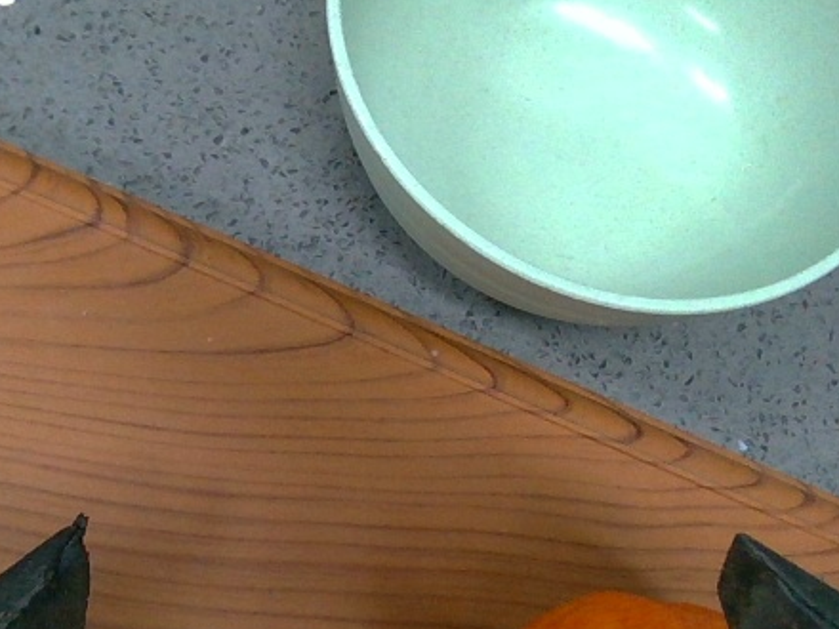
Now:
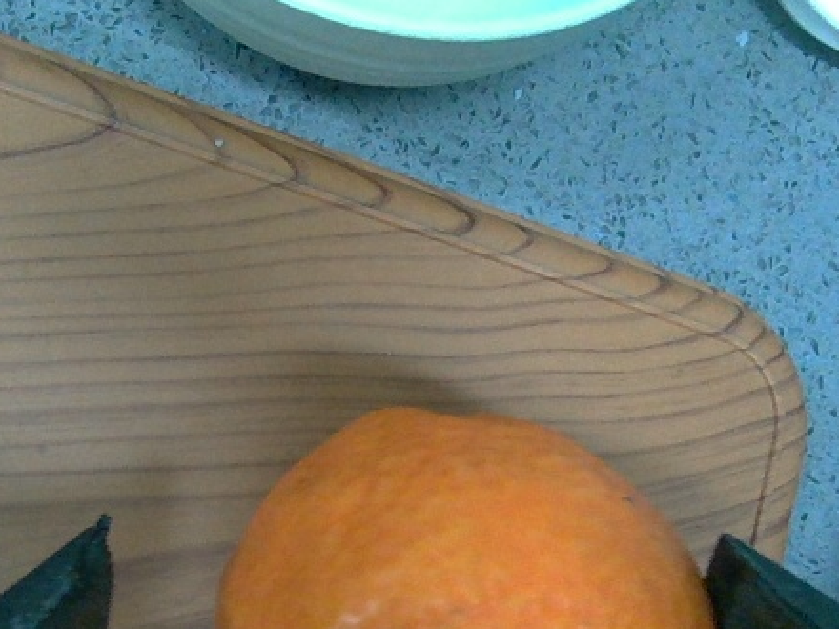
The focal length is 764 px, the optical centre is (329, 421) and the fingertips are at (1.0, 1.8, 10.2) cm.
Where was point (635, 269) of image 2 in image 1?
[783, 484]
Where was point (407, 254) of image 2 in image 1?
[583, 456]
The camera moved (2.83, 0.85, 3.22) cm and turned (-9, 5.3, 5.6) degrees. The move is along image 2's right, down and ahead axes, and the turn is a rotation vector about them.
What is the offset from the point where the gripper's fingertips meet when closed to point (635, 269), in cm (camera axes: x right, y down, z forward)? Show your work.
Same point in image 1: (783, 484)
Lens distortion: small
Without the rotation = (783, 484) rotated by (9, -5.3, -5.6) degrees = (692, 324)
Shift in x = 692 - 635 = 57 px
Pixels from centre = 692 - 329 = 363 px
Depth = (focal length * move right - pixels from centre * move ahead) / shift = (764 * 2.83 - 363 * 3.22) / 57 = (2162.12 - 1168.86) / 57 = 993.26 / 57 = 17.4 cm
Right of the camera = (x - centre x) * depth / focal length = (635 - 329) * 17.4 / 764 = 7.0 cm
Down from the camera = (y - centre y) * depth / focal length = (269 - 421) * 17.4 / 764 = -3.5 cm
From the fingertips = (right, down, depth) - fingertips = (7.0, -3.5, 17.4) - (1.0, 1.8, 10.2) = (6.0, -5.3, 7.2) cm
If I closed now, would that point be between the fingertips? no
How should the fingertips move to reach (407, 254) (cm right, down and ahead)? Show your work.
Same point in image 1: (583, 456)
Lens distortion: small
Without the rotation = (583, 456) rotated by (9, -5.3, -5.6) degrees = (505, 315)
Shift in x = 505 - 407 = 98 px
Pixels from centre = 505 - 329 = 176 px
Depth = (focal length * move right - pixels from centre * move ahead) / shift = (764 * 2.83 - 176 * 3.22) / 98 = (2162.12 - 566.72) / 98 = 1595.4 / 98 = 16.3 cm
Right of the camera = (x - centre x) * depth / focal length = (407 - 329) * 16.3 / 764 = 1.7 cm
Down from the camera = (y - centre y) * depth / focal length = (254 - 421) * 16.3 / 764 = -3.6 cm
From the fingertips = (right, down, depth) - fingertips = (1.7, -3.6, 16.3) - (1.0, 1.8, 10.2) = (0.7, -5.4, 6.1) cm
If I closed now, would that point be between the fingertips? no
